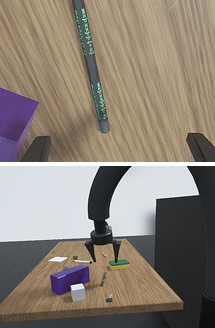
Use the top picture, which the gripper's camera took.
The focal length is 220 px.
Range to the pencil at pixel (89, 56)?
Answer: around 18.5 cm
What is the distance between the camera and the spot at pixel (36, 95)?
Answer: around 20.3 cm
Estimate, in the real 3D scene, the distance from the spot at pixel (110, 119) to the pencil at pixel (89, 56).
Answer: around 6.9 cm
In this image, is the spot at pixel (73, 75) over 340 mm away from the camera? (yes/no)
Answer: no
